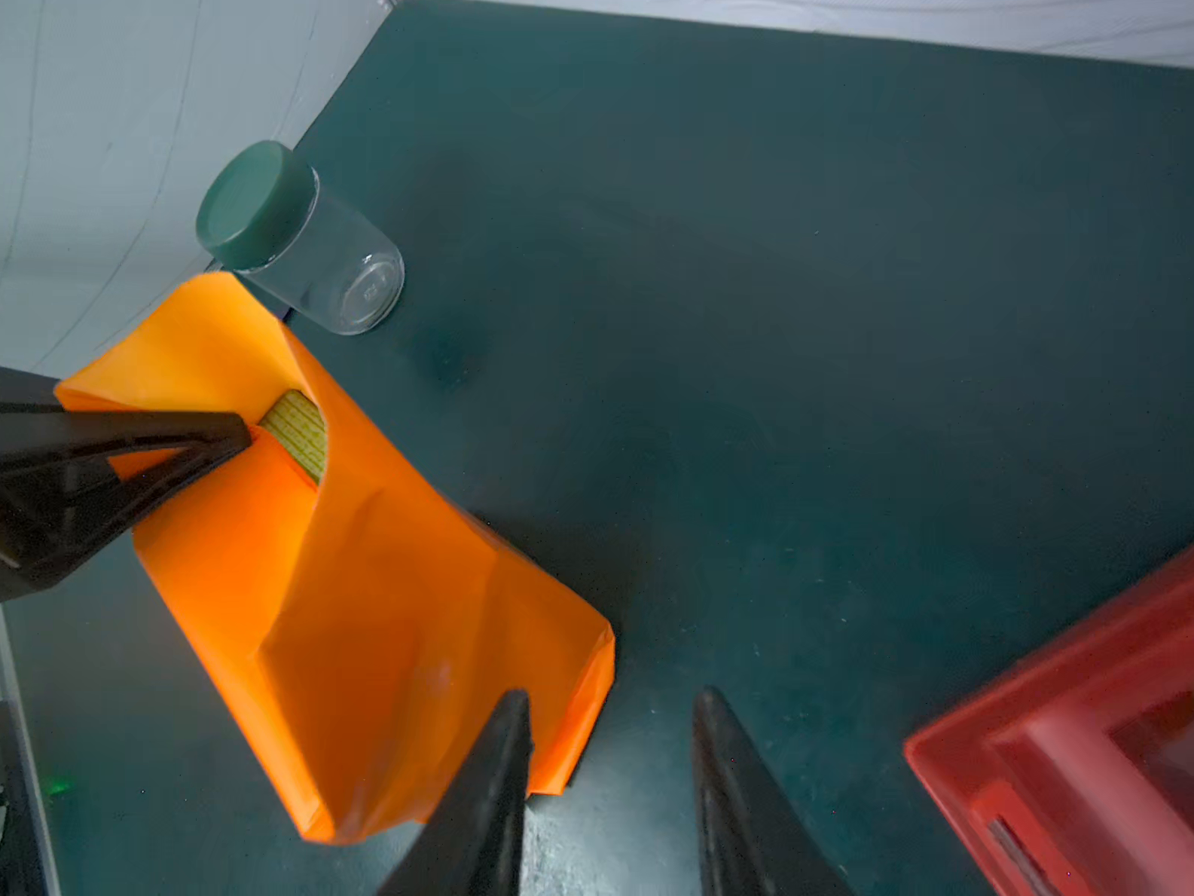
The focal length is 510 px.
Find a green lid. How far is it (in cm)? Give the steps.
Position in the image: (264, 188)
Edge pixels: (216, 257), (295, 155)
Size in pixels = √((295 − 216)² + (257 − 155)²) = 129 px
Actual size ≈ 8.0 cm
Distance = focal length × actual size ÷ size in pixels = 510 × 8.0 ÷ 129 = 31.6 cm
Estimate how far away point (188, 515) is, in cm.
18.8
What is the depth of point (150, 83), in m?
0.494
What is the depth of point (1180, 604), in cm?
15.4
